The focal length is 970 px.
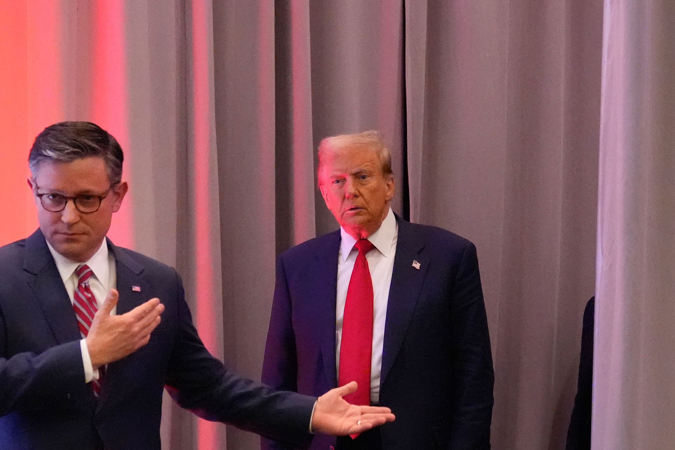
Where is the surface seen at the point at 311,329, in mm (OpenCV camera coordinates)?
(-70, 280, 2568)

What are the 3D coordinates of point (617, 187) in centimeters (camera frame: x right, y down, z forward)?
(60, -8, 209)

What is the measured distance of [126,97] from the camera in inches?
117

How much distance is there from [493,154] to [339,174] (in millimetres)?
958

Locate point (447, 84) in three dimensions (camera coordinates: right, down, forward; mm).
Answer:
(385, -491, 3452)

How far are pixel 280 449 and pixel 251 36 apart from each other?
145 cm

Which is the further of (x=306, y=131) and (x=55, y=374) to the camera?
(x=306, y=131)

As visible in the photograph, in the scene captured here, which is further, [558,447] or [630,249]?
[558,447]

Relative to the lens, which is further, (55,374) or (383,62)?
(383,62)

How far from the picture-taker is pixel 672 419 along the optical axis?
79.6 inches

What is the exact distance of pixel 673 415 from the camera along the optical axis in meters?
2.02

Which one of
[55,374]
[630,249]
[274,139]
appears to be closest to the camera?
[55,374]

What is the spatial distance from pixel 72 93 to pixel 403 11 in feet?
3.94

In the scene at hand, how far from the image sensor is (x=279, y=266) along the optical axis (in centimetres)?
273

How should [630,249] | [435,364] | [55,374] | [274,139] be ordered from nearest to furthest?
[55,374]
[630,249]
[435,364]
[274,139]

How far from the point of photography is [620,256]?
205 cm

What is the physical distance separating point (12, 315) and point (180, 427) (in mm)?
1322

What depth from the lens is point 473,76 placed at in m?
3.40

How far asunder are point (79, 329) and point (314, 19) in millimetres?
1834

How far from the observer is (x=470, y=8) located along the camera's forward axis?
3.42 m

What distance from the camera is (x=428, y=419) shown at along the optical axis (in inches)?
95.8

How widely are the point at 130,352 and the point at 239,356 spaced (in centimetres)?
147

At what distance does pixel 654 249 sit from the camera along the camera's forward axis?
205 centimetres
